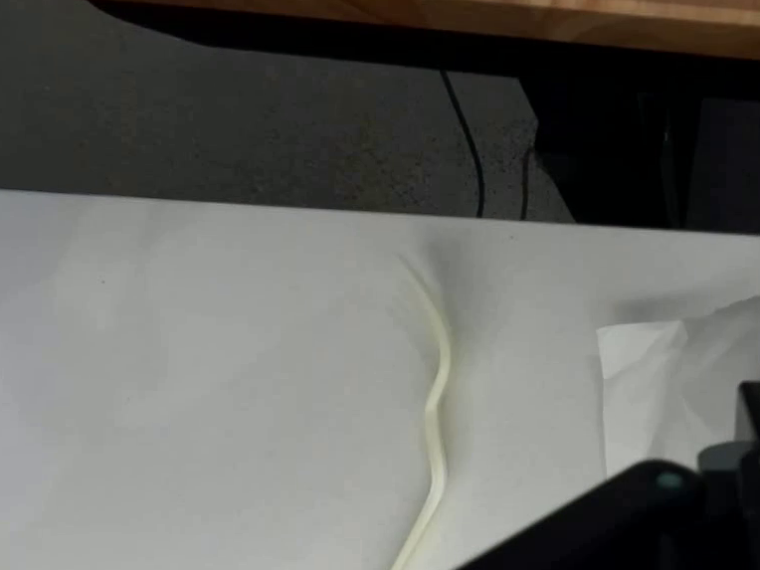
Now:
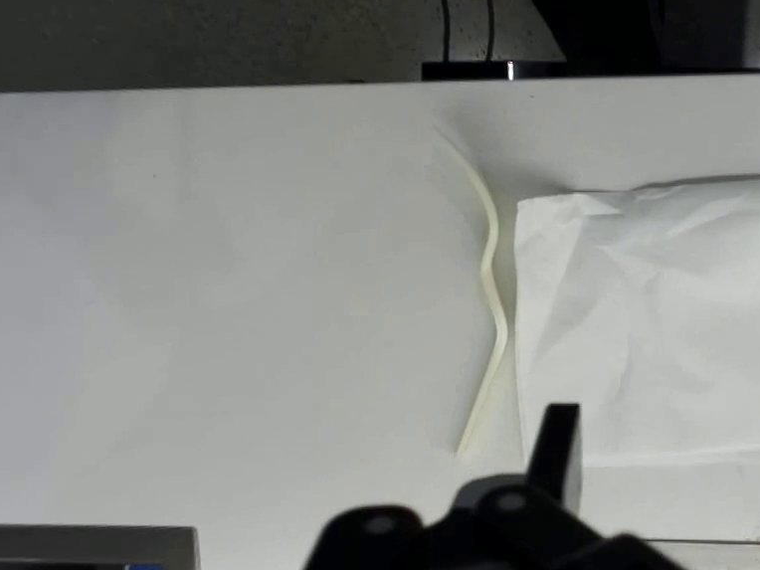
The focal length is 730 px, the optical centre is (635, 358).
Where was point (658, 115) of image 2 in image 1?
[641, 267]
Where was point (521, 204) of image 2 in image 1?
[487, 345]
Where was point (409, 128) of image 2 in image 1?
[378, 257]
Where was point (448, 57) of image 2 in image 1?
hidden
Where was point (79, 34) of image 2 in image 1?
[138, 184]
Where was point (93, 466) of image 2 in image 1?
out of view
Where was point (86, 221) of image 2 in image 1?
[17, 320]
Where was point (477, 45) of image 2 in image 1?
hidden
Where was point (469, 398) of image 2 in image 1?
[389, 560]
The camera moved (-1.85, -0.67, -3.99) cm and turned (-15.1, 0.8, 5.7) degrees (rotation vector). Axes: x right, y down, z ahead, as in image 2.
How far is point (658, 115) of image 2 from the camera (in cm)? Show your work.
Match in image 1: (641, 267)
Lens distortion: small
With the camera's turn undone = (641, 267) rotated by (15.1, -0.8, -5.7) degrees = (611, 61)
Disparity in y = 61 − 115 = -54 px
Pixels from centre = 61 − 358 = -297 px
Depth = (focal length × move down − pixels from centre × move ahead) ÷ disparity = (730 × (-0.67) − (-297) × (-3.99)) ÷ (-54) = (-489.1 − 1185.03) ÷ (-54) = -1674.13 ÷ (-54) = 31.0 cm
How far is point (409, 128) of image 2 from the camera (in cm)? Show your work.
Match in image 1: (378, 257)
Lens distortion: small
With the camera's turn undone = (378, 257) rotated by (15.1, -0.8, -5.7) degrees = (328, 77)
Disparity in x = 328 − 409 = -81 px
Pixels from centre = 328 − 635 = -307 px
Depth = (focal length × move right − pixels from centre × move ahead) ÷ disparity = (730 × (-1.85) − (-307) × (-3.99)) ÷ (-81) = (-1350.5 − 1224.93) ÷ (-81) = -2575.43 ÷ (-81) = 31.8 cm
